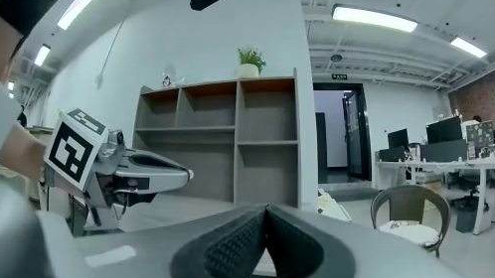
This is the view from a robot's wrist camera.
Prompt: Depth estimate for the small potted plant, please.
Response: 66.4 cm

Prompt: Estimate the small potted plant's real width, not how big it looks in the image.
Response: 12.0 cm

